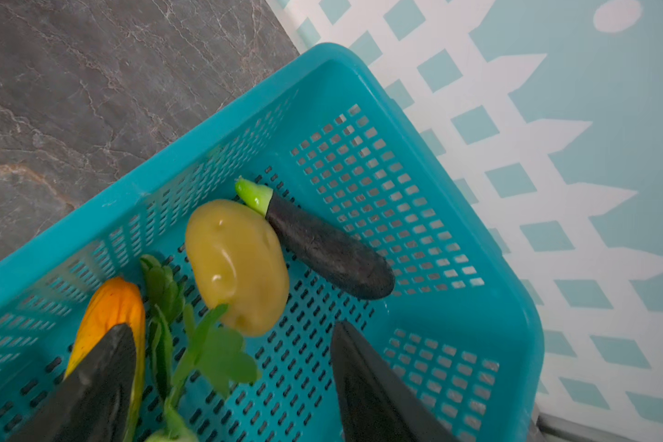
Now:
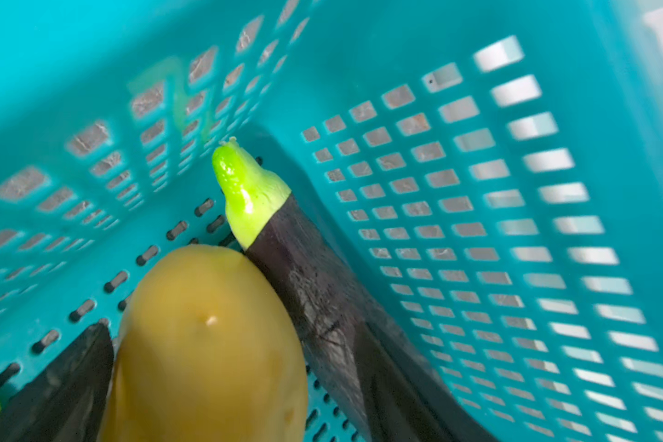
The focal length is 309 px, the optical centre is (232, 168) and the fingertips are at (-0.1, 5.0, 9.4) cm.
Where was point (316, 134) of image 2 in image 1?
[296, 151]
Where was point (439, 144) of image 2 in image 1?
[345, 145]
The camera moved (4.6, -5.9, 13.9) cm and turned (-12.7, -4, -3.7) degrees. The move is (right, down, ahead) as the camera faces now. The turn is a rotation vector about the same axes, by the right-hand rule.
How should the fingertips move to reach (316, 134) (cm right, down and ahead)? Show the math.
In image 1: (296, 151)
Lens distortion: small
With the camera's turn undone = (296, 151) rotated by (12.7, 4, 3.7) degrees = (325, 85)
Shift in y = 85 - 134 = -49 px
Pixels from centre = 85 - 168 = -83 px
Depth = (focal length · move down - pixels from centre · move ahead) / shift = (309 · (-5.9) - (-83) · 13.9) / (-49) = (-1823.1 - (-1153.7)) / (-49) = -669.4 / (-49) = 13.7 cm
Right of the camera = (x - centre x) · depth / focal length = (316 - 232) · 13.7 / 309 = 3.7 cm
Down from the camera = (y - centre y) · depth / focal length = (134 - 168) · 13.7 / 309 = -1.5 cm
From the fingertips = (right, down, depth) - fingertips = (3.7, -1.5, 13.7) - (-0.1, 5.0, 9.4) = (3.8, -6.5, 4.3) cm
Between the fingers? no
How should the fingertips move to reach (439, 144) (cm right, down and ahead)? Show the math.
In image 1: (345, 145)
Lens distortion: small
With the camera's turn undone = (345, 145) rotated by (12.7, 4, 3.7) degrees = (379, 81)
Shift in y = 81 - 144 = -63 px
Pixels from centre = 81 - 168 = -87 px
Depth = (focal length · move down - pixels from centre · move ahead) / shift = (309 · (-5.9) - (-87) · 13.9) / (-63) = (-1823.1 - (-1209.3)) / (-63) = -613.8 / (-63) = 9.7 cm
Right of the camera = (x - centre x) · depth / focal length = (439 - 232) · 9.7 / 309 = 6.5 cm
Down from the camera = (y - centre y) · depth / focal length = (144 - 168) · 9.7 / 309 = -0.8 cm
From the fingertips = (right, down, depth) - fingertips = (6.5, -0.8, 9.7) - (-0.1, 5.0, 9.4) = (6.6, -5.8, 0.3) cm
Between the fingers? no
